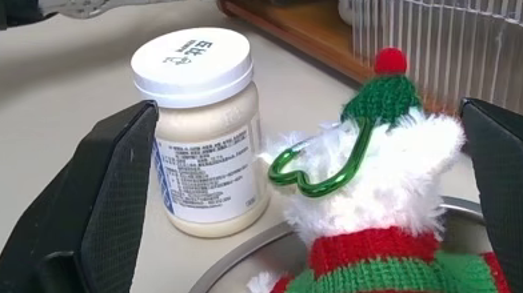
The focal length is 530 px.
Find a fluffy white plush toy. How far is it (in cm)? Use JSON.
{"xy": [378, 284], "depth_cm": 16.3}
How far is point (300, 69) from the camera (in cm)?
42.1
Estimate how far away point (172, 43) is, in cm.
27.0
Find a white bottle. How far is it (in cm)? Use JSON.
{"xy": [195, 71], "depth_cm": 24.4}
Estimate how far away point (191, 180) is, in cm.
26.1
